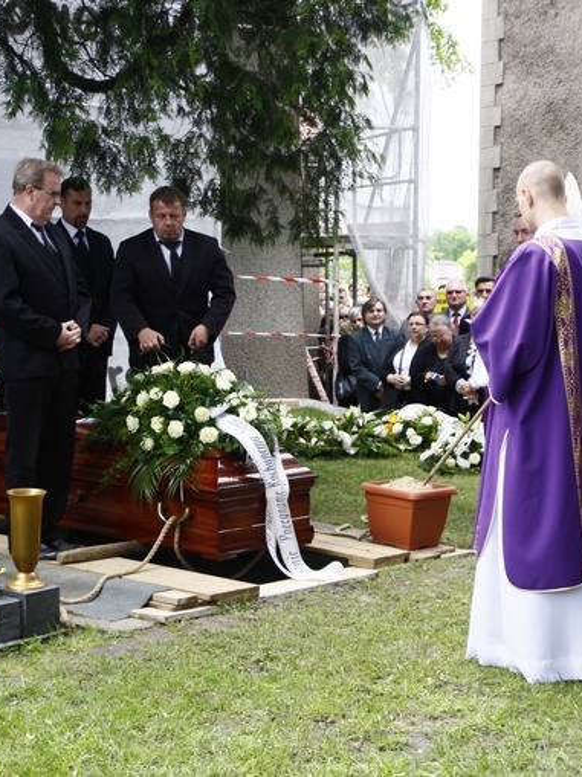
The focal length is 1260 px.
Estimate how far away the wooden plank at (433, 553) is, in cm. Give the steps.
Edges: (409, 557), (457, 547)
Actual size ≈ 29.9 cm
Apparent size = √((457 - 409)² + (557 - 547)²) = 49 px
Distance from the camera = focal length × actual size / apparent size = 1260 × 29.9 / 49 = 768.9 cm
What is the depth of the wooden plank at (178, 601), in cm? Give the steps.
Edges: (150, 596), (201, 603)
Actual size ≈ 24.6 cm
Apparent size = √((201 - 150)² + (603 - 596)²) = 51 px
Distance from the camera = focal length × actual size / apparent size = 1260 × 24.6 / 51 = 607.8 cm
